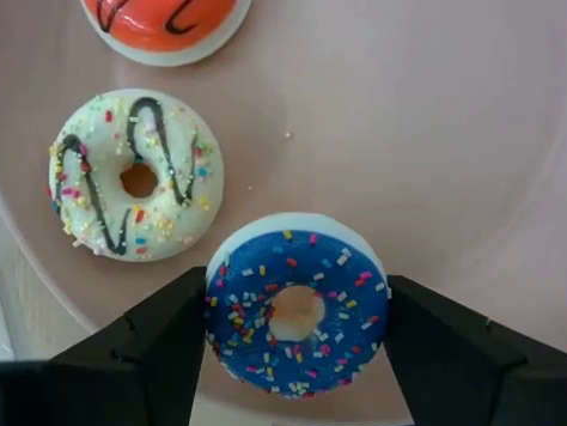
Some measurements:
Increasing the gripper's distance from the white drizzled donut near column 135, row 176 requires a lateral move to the right.
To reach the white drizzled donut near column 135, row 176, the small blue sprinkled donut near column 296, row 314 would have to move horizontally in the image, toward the left.
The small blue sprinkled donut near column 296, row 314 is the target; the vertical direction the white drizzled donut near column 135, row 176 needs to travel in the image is down.
